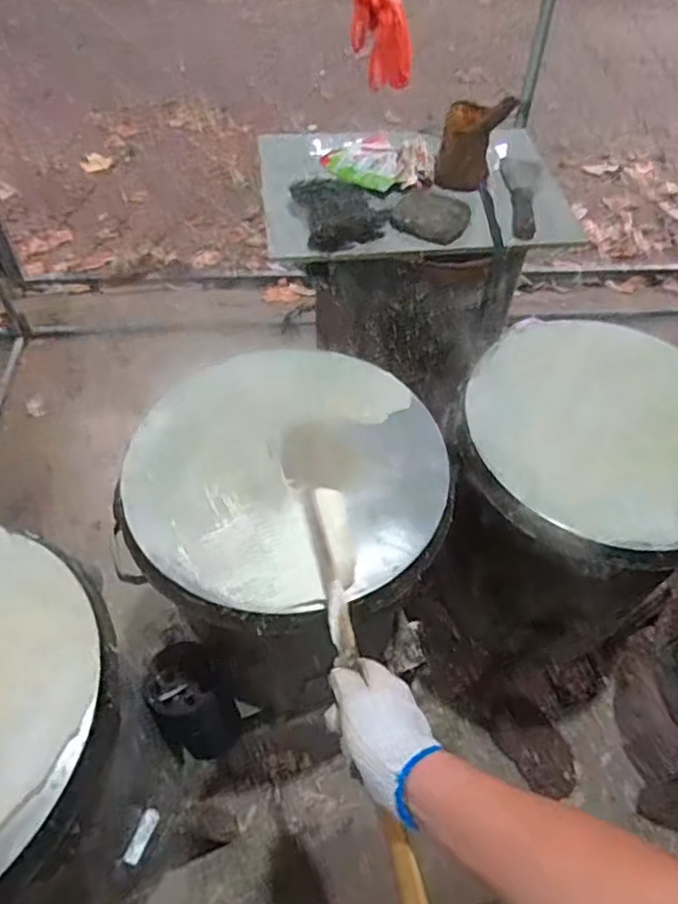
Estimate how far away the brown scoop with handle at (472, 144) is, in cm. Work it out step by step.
Edge pixels: (508, 95), (466, 192)
Real span ≈ 16.7 cm
Apparent span = sqrt((508 - 466)^2 + (192 - 95)^2) = 106 px
Focal length ≈ 610 px
Depth = focal length * real span / apparent span = 610 * 16.7 / 106 = 96.1 cm
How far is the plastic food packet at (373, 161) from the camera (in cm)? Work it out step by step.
Edge pixels: (320, 165), (434, 157)
Real span ≈ 18.8 cm
Apparent span = sqrt((434 - 320)^2 + (165 - 157)^2) = 114 px
Depth = focal length * real span / apparent span = 610 * 18.8 / 114 = 100.6 cm
